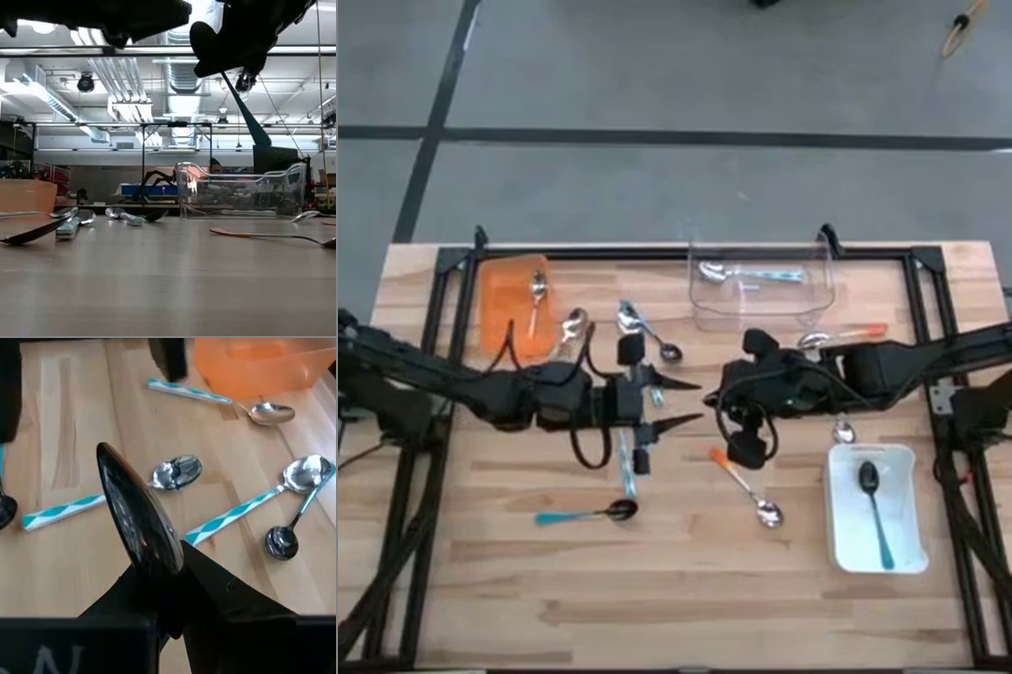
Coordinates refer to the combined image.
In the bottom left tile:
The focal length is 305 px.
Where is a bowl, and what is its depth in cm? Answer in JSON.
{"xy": [259, 366], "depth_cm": 39.2}
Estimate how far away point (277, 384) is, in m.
0.428
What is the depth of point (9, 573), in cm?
29.1
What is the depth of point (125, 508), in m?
0.082
